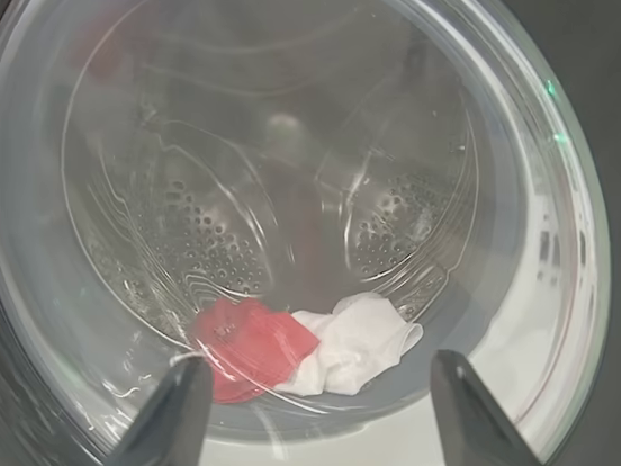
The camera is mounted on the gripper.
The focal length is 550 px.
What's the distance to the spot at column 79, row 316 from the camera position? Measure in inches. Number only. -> 14.4
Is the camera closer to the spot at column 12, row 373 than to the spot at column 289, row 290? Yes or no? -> Yes.
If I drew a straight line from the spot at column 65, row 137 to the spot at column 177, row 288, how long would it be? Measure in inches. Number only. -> 4.9
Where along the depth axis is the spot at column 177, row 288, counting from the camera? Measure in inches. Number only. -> 16.0
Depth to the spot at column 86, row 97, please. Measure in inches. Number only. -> 13.2
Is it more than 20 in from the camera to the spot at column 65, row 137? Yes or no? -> No.
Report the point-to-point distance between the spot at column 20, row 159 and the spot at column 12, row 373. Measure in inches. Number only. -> 5.1
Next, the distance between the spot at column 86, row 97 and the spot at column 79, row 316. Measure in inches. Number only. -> 5.5
